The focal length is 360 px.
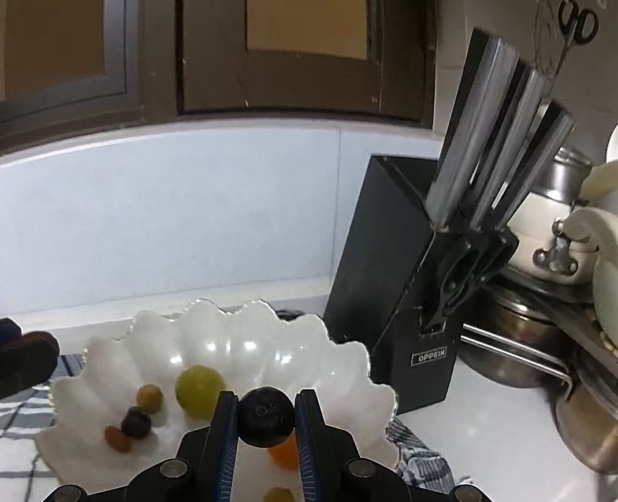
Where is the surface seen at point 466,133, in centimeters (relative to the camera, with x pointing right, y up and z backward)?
(9.4, 7.2, -19.0)

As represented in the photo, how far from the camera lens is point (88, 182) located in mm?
315

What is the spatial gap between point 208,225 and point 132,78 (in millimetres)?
253

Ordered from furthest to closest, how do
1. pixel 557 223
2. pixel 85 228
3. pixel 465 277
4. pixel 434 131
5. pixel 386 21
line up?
pixel 434 131, pixel 386 21, pixel 85 228, pixel 557 223, pixel 465 277

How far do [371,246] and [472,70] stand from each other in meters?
0.178

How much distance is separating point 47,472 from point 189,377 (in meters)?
0.169

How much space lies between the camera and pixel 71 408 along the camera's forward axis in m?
0.228

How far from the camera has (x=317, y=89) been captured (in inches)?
16.93

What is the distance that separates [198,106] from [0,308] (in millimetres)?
353

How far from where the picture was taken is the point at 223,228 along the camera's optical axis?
0.391m

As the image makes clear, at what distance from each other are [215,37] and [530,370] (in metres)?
0.533

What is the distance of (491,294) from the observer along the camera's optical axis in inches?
13.94

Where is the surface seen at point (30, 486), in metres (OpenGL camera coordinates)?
(-0.240, -0.197, -0.186)

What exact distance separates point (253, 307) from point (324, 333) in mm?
82

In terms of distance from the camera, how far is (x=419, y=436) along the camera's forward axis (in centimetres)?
29.5

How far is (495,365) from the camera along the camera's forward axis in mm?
366

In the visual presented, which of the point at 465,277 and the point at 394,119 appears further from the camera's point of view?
the point at 394,119

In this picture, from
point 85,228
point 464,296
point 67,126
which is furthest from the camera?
point 67,126

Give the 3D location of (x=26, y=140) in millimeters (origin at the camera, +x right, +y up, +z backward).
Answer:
(-366, 167, -350)

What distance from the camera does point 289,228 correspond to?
0.418m

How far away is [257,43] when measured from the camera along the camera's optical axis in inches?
15.23

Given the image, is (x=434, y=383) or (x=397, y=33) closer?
(x=434, y=383)

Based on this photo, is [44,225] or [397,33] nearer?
[44,225]
